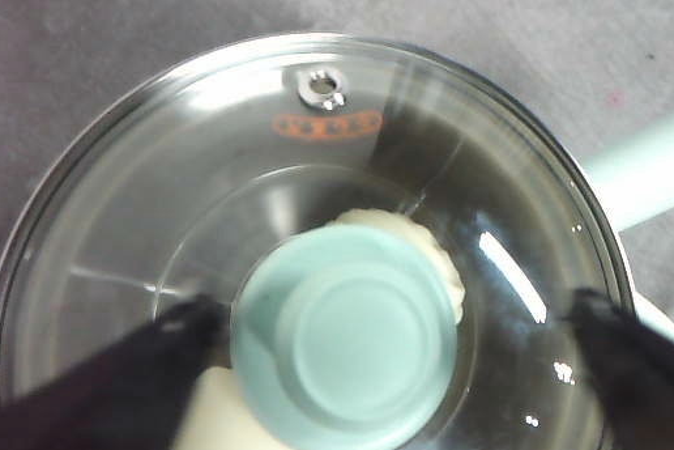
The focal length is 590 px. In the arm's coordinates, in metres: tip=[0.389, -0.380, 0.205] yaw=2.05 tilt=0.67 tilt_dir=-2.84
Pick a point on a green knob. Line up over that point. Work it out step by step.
Green knob: at (352, 338)
Going straight down, the gripper lands at: (398, 309)
Error right in the picture ≈ -0.011 m
Error up in the picture ≈ -0.006 m
Picture right, in the arm's axes = (cos(yaw), sin(yaw)) = (cos(2.05), sin(2.05)) = (-0.461, 0.887)
Picture up, in the arm's axes = (-sin(yaw), cos(yaw)) = (-0.887, -0.461)
Move = error right × picture right + error up × picture up = -0.011 × (-0.461, 0.887) + (-0.006) × (-0.887, -0.461) = (0.010, -0.007) m
New position = tip + move = (0.389, -0.380) + (0.010, -0.007) = (0.399, -0.387) m
Distance to move = √(0.010² + (-0.007)²) = 0.012 m
Lined up to begin with (within 0.02 m)? 0.012 < 0.02, so yes
